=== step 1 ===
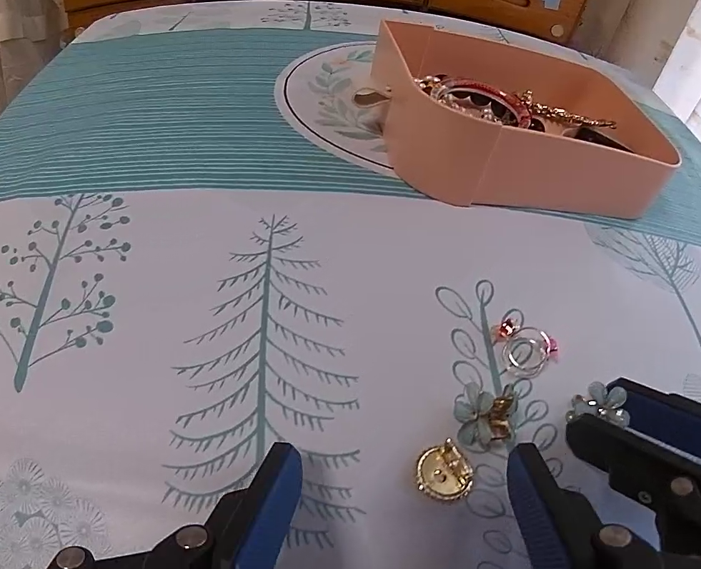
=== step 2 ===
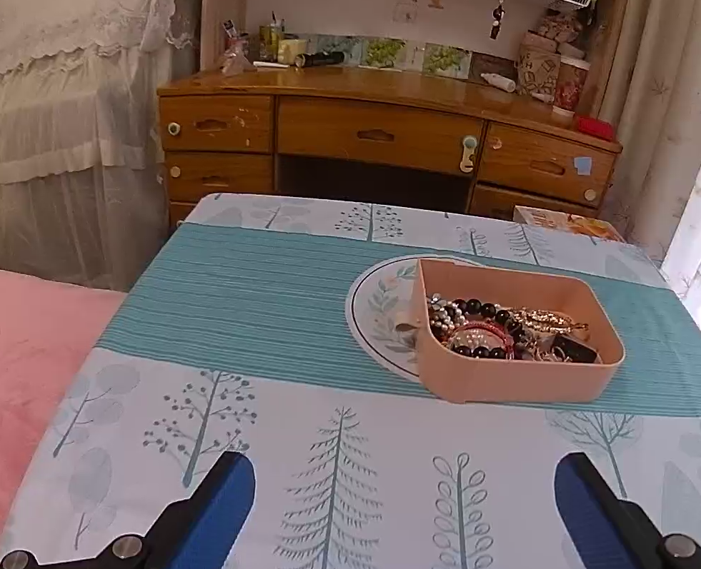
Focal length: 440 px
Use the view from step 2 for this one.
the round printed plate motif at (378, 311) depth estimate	41.5 centimeters
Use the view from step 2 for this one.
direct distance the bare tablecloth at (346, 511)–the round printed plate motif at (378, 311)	20.5 centimeters
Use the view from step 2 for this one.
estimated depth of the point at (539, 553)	22.1 centimeters
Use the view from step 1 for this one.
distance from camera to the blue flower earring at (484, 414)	14.2 centimeters
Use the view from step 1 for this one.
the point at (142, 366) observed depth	14.1 centimeters
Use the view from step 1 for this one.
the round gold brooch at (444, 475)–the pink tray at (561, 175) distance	15.7 centimeters
